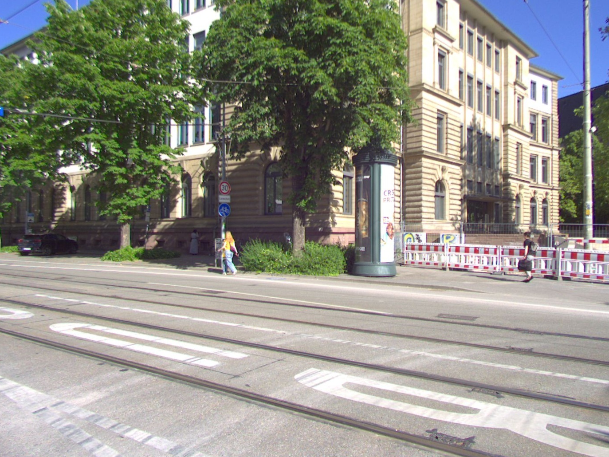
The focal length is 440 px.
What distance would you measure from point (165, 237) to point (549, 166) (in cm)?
4224

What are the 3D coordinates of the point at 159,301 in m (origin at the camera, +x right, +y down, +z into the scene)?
(-3.21, 1.58, 9.98)

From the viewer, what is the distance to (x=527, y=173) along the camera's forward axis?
43289 millimetres

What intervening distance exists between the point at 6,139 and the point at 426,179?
30190 mm

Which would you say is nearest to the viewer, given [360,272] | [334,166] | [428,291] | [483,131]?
[428,291]

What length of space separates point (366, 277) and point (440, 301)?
18.4ft

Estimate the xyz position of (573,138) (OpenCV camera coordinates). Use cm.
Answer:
(4331, -1406, 6947)

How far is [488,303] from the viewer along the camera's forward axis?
10048 millimetres

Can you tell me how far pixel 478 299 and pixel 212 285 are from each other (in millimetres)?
7594

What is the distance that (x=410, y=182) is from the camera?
1189 inches

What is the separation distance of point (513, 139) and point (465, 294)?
34.1 metres

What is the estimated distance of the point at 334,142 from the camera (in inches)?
637

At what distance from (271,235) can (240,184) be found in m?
3.95

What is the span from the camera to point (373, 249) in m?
15.6

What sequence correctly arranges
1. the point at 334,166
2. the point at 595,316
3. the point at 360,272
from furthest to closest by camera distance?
the point at 334,166 → the point at 360,272 → the point at 595,316

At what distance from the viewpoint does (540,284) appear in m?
14.2

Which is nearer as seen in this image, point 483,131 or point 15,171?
point 15,171

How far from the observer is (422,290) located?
12.8m

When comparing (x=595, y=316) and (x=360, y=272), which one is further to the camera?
(x=360, y=272)

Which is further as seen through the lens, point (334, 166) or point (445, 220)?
point (445, 220)

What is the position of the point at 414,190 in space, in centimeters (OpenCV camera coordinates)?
(759, -253, 2998)

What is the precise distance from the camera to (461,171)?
35.0 m

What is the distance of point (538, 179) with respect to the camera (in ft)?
157
